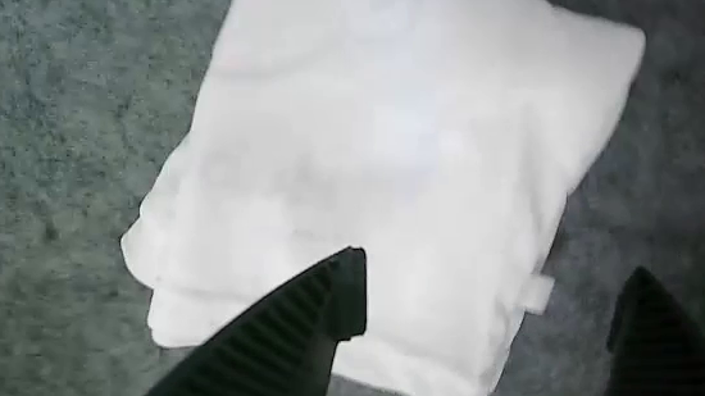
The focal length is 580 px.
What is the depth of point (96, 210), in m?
0.25
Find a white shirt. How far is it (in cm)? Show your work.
Pixel: (395, 145)
Endpoints: (196, 101), (551, 244)
Apparent size = √((551 − 196)² + (244 − 101)²) = 383 px
True size ≈ 15.6 cm
Depth = focal length × true size / apparent size = 580 × 15.6 / 383 = 23.6 cm
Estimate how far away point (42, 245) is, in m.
0.25
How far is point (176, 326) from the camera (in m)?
0.26
